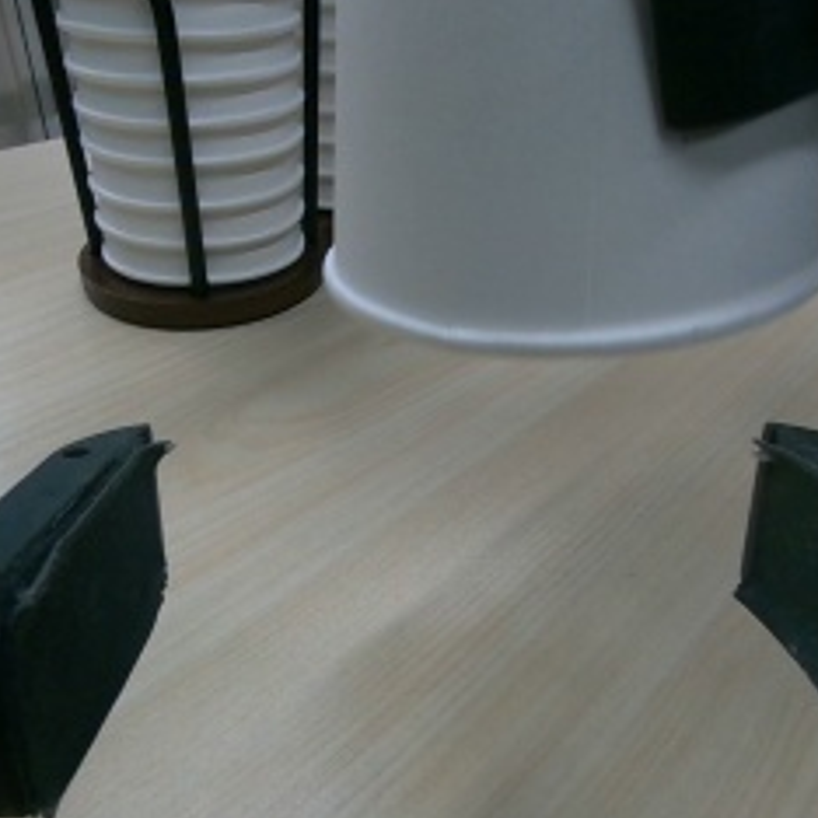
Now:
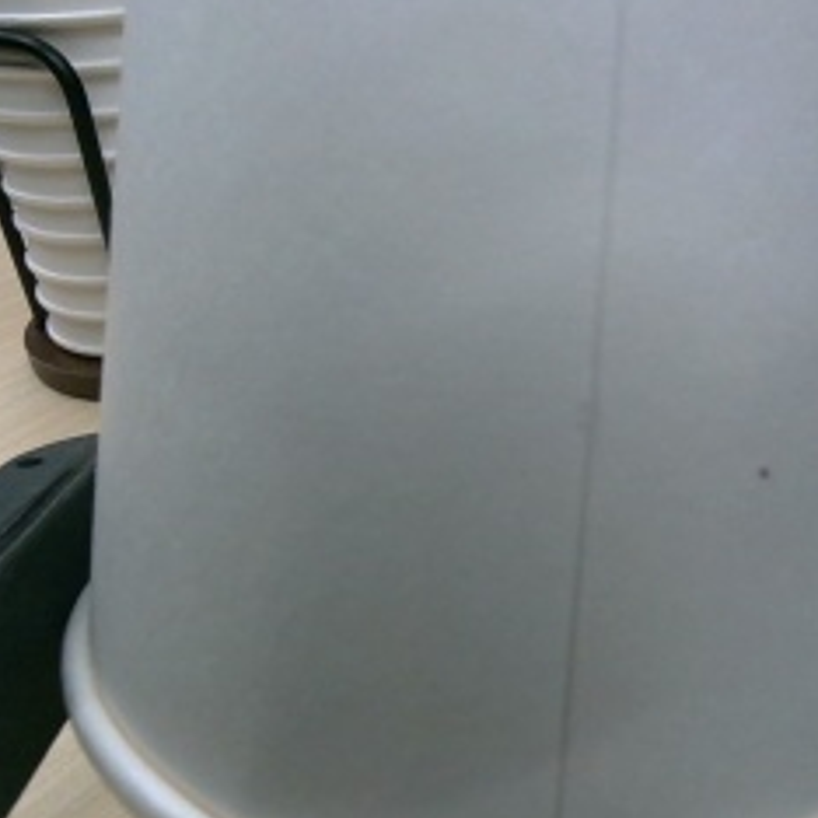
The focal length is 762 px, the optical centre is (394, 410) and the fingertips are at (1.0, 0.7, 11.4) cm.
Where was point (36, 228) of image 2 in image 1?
[106, 150]
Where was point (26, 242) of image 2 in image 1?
[90, 166]
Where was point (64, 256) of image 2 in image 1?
[134, 180]
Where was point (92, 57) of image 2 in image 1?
out of view
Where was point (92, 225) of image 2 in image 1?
[165, 150]
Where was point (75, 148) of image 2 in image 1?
[156, 69]
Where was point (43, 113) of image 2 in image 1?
[127, 30]
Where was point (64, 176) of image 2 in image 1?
[142, 97]
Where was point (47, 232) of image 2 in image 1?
[118, 154]
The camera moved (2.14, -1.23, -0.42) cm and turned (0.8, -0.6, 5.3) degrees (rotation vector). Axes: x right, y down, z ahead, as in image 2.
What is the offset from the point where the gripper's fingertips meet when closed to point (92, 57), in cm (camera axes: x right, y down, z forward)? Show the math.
Same point in image 1: out of view, so can't triangulate
Depth ≈ 23.6 cm
Right of the camera = (x - centre x) · depth / focal length = (92 - 394) · 23.6 / 762 = -9.4 cm
Down from the camera = (y - centre y) · depth / focal length = (57 - 410) · 23.6 / 762 = -10.9 cm
Offset = (right, down, depth) - fingertips = (-9.4, -10.9, 23.6) - (1.0, 0.7, 11.4) = (-10.4, -11.6, 12.2) cm
Between the fingers? no
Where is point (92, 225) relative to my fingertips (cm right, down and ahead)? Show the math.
Same point in image 1: (165, 150)
Lens distortion: small
Corrected for the turn = (165, 150) rotated by (-0.8, 0.6, -5.3) degrees = (152, 184)
Shift in x = 152 - 92 = 60 px
Pixels from centre = 152 - 394 = -242 px
Depth = (focal length · move right - pixels from centre · move ahead) / shift = (762 · 2.14 - (-242) · (-0.42)) / 60 = (1630.68 - 101.64) / 60 = 1529.04 / 60 = 25.5 cm
Right of the camera = (x - centre x) · depth / focal length = (92 - 394) · 25.5 / 762 = -10.1 cm
Down from the camera = (y - centre y) · depth / focal length = (225 - 410) · 25.5 / 762 = -6.2 cm
Offset = (right, down, depth) - fingertips = (-10.1, -6.2, 25.5) - (1.0, 0.7, 11.4) = (-11.1, -6.9, 14.1) cm
Between the fingers? no
